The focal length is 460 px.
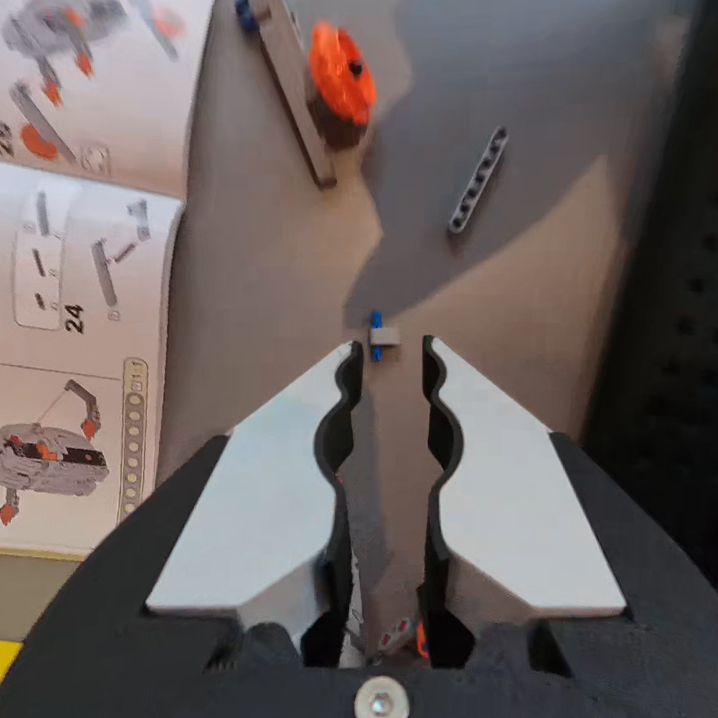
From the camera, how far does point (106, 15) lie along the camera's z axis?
0.217 meters

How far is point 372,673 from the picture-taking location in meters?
0.051

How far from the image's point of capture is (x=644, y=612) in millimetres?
58

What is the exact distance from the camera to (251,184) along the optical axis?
23.1 centimetres

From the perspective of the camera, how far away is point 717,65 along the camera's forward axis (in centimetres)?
21.9

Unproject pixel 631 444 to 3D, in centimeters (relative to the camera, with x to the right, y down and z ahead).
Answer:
(14.4, 4.6, 22.6)

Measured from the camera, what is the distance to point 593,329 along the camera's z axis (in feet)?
0.795

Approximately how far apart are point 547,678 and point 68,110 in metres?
0.262

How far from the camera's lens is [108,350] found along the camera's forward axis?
21.8 centimetres

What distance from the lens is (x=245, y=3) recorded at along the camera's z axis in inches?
8.79

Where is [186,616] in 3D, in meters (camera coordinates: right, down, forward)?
(-0.023, 0.036, 0.064)

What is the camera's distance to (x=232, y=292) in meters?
0.233

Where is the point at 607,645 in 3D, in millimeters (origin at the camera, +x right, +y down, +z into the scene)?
(32, 37, 54)
